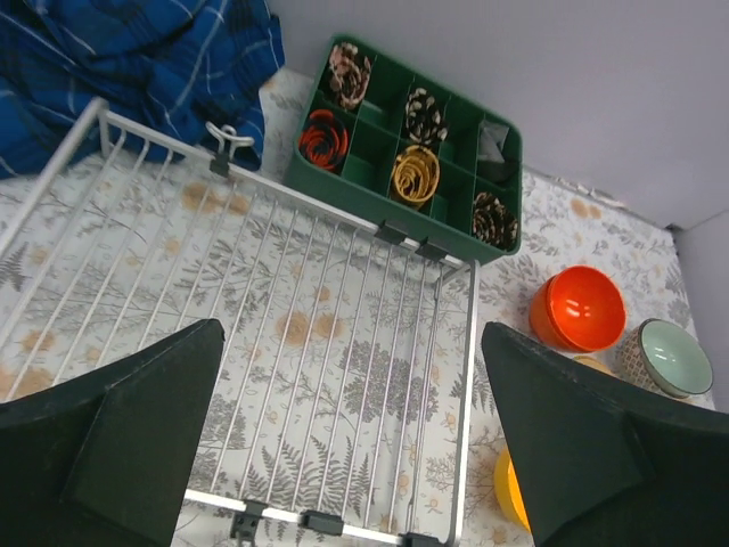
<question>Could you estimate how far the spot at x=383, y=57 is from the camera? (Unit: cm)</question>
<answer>59.5 centimeters from the camera.</answer>
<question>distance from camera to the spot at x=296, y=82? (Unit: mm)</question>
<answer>628 millimeters or so.</answer>
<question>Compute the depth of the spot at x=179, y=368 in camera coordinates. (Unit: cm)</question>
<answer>Around 11.6 centimeters.</answer>
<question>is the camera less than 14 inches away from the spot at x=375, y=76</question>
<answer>Nope.</answer>
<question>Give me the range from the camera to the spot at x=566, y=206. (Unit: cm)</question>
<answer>Approximately 77.1 centimeters.</answer>
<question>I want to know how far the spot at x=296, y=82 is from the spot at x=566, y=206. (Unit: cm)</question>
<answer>About 49.5 centimeters, straight-line.</answer>
